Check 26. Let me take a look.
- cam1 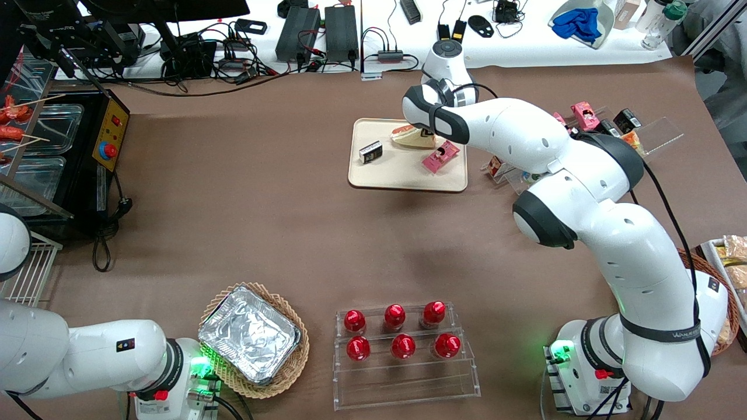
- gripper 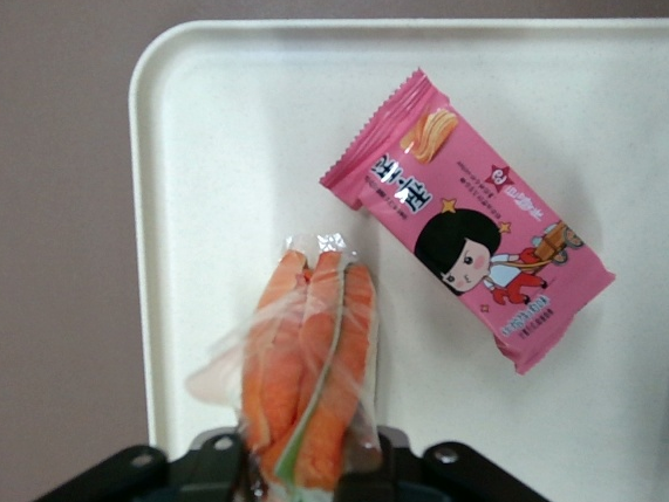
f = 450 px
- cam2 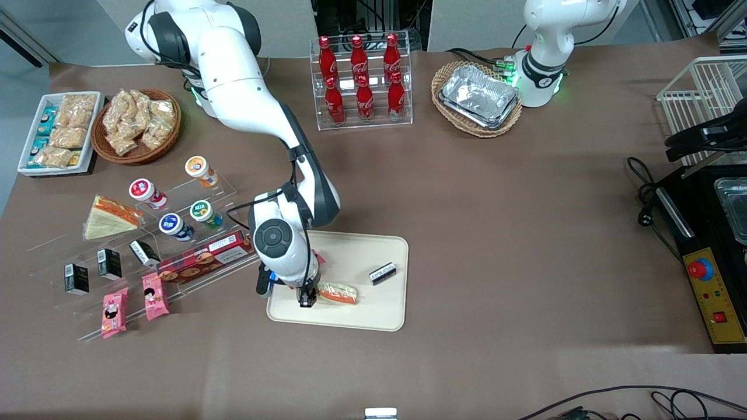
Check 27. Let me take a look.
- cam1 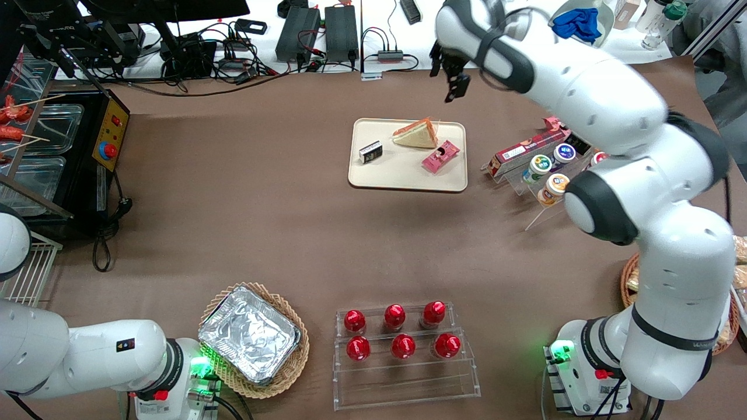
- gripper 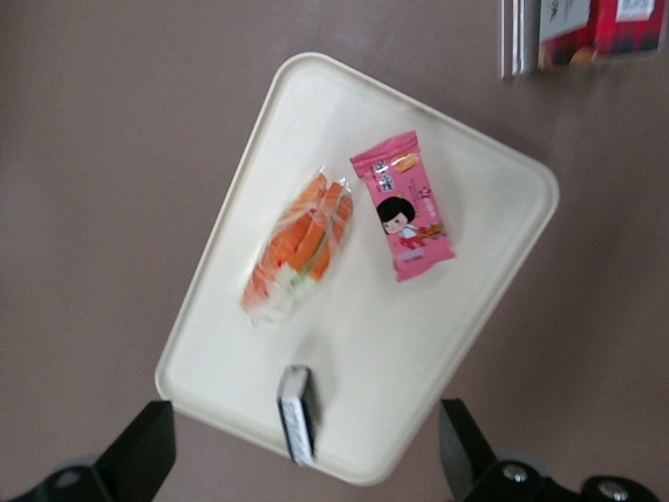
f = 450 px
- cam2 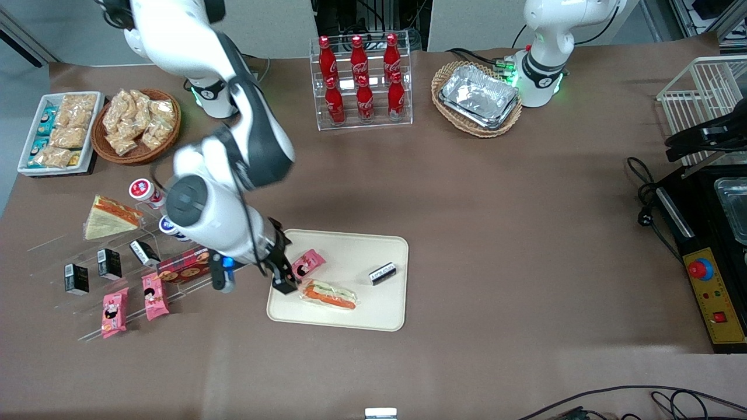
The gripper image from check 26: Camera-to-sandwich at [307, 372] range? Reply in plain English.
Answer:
I'd estimate 13.8 cm.
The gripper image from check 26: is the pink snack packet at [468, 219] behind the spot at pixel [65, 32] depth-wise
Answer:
no
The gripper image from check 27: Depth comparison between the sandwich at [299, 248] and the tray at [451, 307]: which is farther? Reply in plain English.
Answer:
The tray lies farther out.
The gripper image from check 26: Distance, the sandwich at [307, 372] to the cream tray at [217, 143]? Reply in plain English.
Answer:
Looks like 11.8 cm.
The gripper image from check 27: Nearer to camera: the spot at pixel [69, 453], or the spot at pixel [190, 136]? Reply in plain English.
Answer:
Closer: the spot at pixel [190, 136]
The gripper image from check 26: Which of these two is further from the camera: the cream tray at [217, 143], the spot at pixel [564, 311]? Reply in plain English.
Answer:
Probably the cream tray at [217, 143].
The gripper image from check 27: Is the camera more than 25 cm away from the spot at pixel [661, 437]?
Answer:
yes
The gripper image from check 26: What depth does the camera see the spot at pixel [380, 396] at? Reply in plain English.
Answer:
21.9 cm.
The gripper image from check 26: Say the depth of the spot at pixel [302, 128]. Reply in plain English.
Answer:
The camera is 20.0 cm from the spot at pixel [302, 128].
